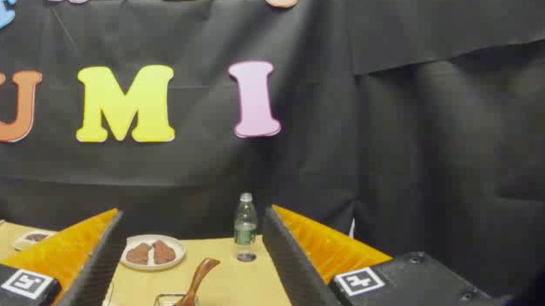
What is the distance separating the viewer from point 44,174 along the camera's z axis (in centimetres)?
74.2

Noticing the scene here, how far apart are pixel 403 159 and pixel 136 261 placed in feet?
2.981

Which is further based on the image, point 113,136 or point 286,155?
point 286,155

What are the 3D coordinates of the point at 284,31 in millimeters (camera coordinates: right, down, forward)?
(69, -530, 997)

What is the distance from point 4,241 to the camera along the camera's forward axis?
518mm

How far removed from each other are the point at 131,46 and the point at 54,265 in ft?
3.261

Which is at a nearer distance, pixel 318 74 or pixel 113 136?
pixel 113 136

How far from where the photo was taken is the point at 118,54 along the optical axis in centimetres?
81.7

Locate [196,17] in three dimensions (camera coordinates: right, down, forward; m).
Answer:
(-0.266, -0.579, 0.901)

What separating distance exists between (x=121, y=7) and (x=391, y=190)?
128.5cm

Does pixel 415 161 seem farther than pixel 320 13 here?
No

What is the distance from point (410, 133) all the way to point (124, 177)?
3.305 feet

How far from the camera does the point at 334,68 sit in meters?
1.062

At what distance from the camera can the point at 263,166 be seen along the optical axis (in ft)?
3.351

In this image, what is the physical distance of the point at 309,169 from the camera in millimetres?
1070

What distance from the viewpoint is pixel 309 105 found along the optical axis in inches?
41.50

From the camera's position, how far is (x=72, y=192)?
795 mm

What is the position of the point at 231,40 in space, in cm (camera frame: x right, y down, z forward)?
(-13.8, -47.3, 94.2)

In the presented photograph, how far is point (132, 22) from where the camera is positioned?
2.676ft

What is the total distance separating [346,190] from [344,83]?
0.485 meters

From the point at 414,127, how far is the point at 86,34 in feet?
4.088
